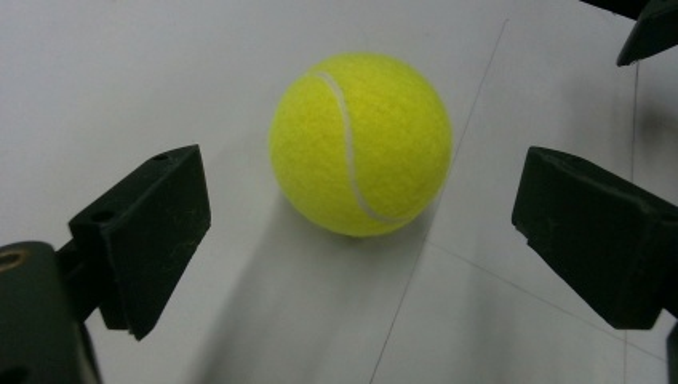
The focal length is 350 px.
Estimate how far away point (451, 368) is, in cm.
13.0
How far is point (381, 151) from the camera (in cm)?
10.2
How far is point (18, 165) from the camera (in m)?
0.143
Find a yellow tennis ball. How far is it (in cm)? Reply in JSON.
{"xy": [360, 136], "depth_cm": 10.1}
